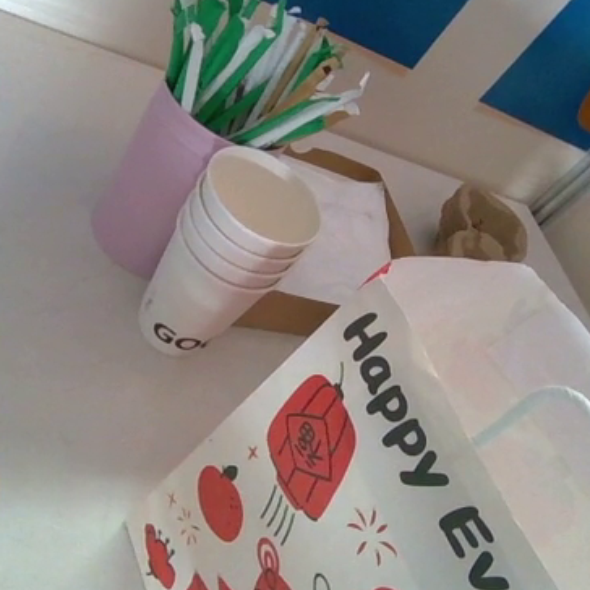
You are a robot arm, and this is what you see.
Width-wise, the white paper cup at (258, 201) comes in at 8.2 cm.
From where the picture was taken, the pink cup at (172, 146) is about 45.1 cm away.
